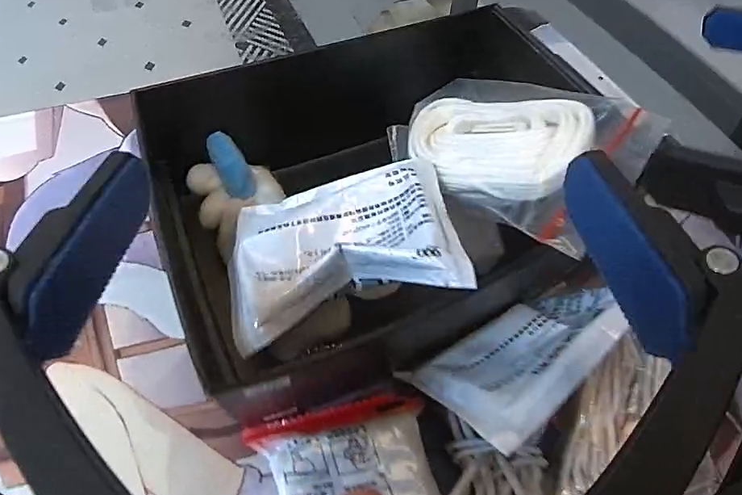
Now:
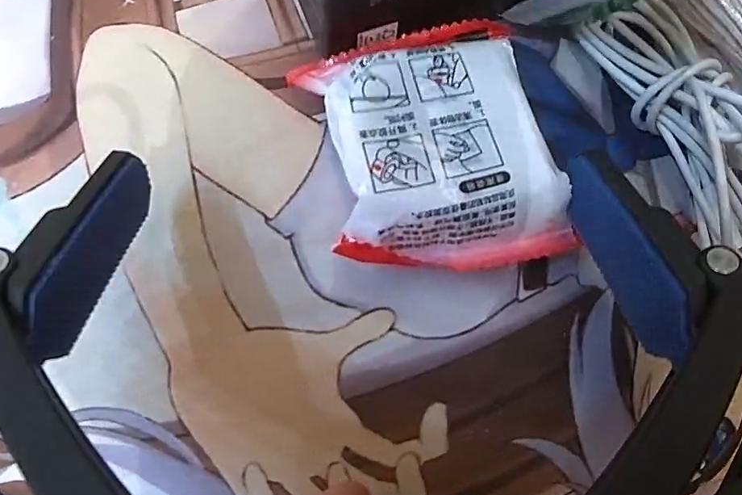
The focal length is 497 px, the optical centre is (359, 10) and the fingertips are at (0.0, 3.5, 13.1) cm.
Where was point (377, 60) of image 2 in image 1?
[304, 444]
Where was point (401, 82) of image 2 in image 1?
[323, 461]
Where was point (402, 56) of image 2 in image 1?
[324, 440]
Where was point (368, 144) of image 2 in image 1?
out of view
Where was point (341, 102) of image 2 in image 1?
[278, 475]
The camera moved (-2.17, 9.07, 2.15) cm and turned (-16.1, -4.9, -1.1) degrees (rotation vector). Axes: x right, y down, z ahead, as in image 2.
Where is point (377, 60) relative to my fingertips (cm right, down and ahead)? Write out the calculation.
Same point in image 1: (304, 444)
Lens distortion: too large to triangulate
Depth ≈ 12.8 cm
Right of the camera = (x - centre x) * depth / focal length = (377 - 359) * 12.8 / 497 = 0.5 cm
Down from the camera = (y - centre y) * depth / focal length = (60 - 10) * 12.8 / 497 = 1.3 cm
From the fingertips = (right, down, depth) - fingertips = (0.5, 1.3, 12.8) - (0.0, 3.5, 13.1) = (0.5, -2.2, -0.3) cm
Between the fingers? no
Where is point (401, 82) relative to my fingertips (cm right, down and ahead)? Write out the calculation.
Same point in image 1: (323, 461)
Lens distortion: too large to triangulate
Depth ≈ 12.2 cm
Right of the camera = (x - centre x) * depth / focal length = (401 - 359) * 12.2 / 497 = 1.0 cm
Down from the camera = (y - centre y) * depth / focal length = (82 - 10) * 12.2 / 497 = 1.8 cm
From the fingertips = (right, down, depth) - fingertips = (1.0, 1.8, 12.2) - (0.0, 3.5, 13.1) = (1.0, -1.7, -0.9) cm
Between the fingers? no
